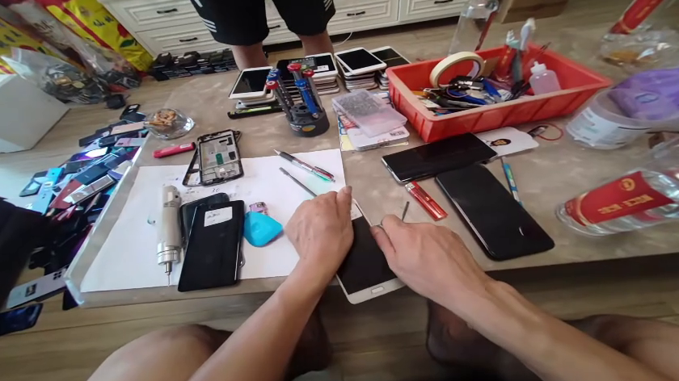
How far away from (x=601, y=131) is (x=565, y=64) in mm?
162

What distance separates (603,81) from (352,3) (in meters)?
1.44

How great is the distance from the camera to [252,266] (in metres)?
0.35

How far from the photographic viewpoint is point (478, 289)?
23.5 cm

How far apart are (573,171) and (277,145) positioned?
48.1 centimetres

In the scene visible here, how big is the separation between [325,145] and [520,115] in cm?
33.6

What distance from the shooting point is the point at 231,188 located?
429mm

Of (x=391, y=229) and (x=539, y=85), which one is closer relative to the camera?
(x=391, y=229)

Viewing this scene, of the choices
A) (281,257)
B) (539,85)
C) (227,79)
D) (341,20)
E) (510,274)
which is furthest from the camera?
(341,20)

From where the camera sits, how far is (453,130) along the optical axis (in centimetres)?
40.2

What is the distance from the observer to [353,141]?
437 millimetres

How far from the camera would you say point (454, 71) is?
47.3 centimetres

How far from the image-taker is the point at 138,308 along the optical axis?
70.0 cm

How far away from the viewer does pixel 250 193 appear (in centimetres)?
41.6

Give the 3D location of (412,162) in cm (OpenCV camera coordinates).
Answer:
(14.3, -7.3, 48.8)

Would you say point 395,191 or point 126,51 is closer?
point 395,191

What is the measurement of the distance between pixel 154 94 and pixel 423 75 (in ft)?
5.31

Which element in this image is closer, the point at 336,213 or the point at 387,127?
the point at 336,213

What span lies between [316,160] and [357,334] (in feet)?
1.96

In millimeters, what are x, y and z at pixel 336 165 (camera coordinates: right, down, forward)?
(-5, -57, 424)

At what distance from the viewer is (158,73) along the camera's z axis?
142.0 cm

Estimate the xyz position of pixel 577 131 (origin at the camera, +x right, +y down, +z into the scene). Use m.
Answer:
(0.378, -0.124, 0.388)

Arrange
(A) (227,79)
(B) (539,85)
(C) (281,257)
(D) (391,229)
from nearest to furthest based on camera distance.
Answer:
(D) (391,229), (C) (281,257), (B) (539,85), (A) (227,79)
